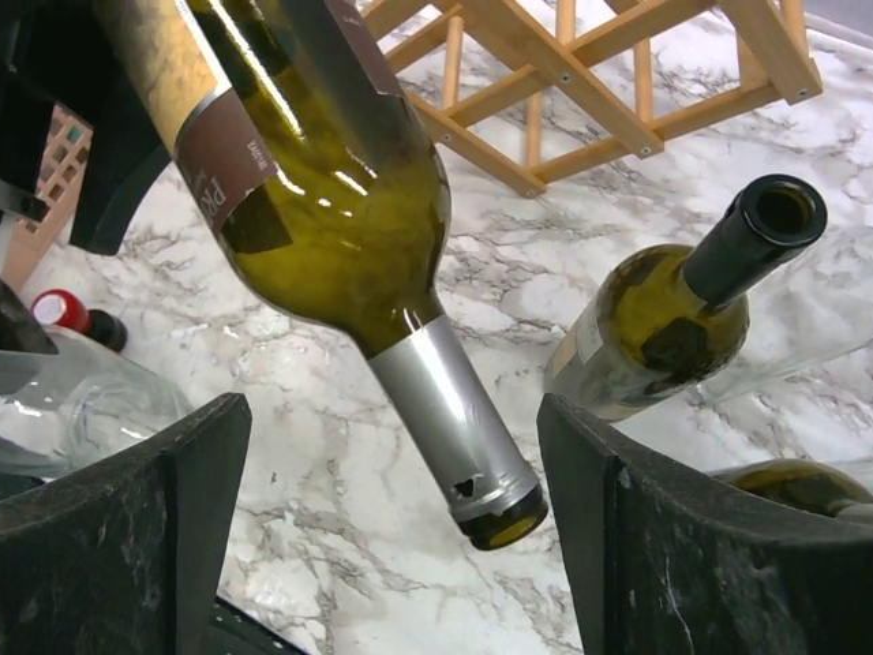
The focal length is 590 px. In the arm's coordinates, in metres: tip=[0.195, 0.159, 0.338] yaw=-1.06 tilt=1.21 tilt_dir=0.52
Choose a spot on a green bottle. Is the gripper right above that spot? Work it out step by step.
Green bottle: at (652, 313)
Where the gripper would land: (402, 427)
Error right in the picture: about 0.115 m
Error up in the picture: about 0.070 m
Picture right, in the arm's axes = (cos(yaw), sin(yaw)) = (cos(-1.06), sin(-1.06)) = (0.489, -0.872)
Picture up, in the arm's axes = (-sin(yaw), cos(yaw)) = (0.872, 0.489)
Move = error right * picture right + error up * picture up = 0.115 * (0.489, -0.872) + 0.070 * (0.872, 0.489) = (0.117, -0.066) m
New position = tip + move = (0.195, 0.159) + (0.117, -0.066) = (0.312, 0.093) m
Distance to move = sqrt(0.117^2 + (-0.066)^2) = 0.134 m
Lined up (within 0.02 m)? 0.134 >= 0.02, so no
